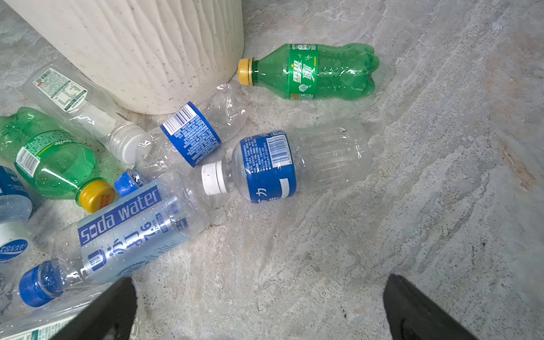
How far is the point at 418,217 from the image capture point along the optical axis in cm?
27.1

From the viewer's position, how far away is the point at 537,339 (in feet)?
0.77

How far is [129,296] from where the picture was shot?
0.09 meters

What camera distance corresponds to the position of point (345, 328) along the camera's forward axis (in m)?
0.24

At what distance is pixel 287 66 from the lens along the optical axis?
10.81 inches

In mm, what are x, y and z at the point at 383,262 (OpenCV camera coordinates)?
(107, 82, 257)

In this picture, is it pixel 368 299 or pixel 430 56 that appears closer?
pixel 368 299

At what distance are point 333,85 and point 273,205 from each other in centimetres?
14.1

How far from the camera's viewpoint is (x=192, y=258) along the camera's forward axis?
0.860 ft

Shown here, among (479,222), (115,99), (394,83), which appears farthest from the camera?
(394,83)

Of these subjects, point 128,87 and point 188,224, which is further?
point 128,87

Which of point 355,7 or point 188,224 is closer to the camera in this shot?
point 188,224

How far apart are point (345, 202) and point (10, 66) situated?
53.4 centimetres

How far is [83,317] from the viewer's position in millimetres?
73

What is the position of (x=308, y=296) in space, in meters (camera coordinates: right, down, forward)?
(0.033, 0.109, 0.249)

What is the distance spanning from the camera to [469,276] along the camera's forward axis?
252mm

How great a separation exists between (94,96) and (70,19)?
100 mm

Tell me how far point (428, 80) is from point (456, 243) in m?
0.19

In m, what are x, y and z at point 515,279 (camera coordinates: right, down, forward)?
(0.221, 0.092, 0.250)

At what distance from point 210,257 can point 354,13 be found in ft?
1.25

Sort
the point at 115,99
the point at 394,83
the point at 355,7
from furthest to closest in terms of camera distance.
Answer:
the point at 355,7 > the point at 394,83 > the point at 115,99

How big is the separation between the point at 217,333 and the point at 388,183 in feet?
0.72

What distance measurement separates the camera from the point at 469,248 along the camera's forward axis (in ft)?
0.85
